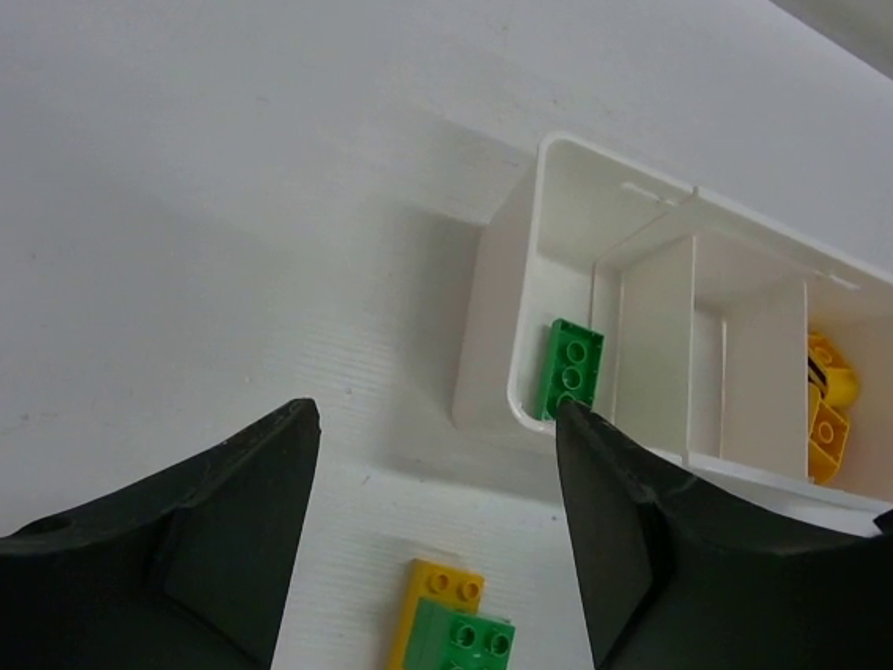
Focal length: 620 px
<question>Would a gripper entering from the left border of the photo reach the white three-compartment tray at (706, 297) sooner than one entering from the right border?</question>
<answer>no</answer>
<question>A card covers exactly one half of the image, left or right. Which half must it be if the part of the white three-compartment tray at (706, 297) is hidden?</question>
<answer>right</answer>
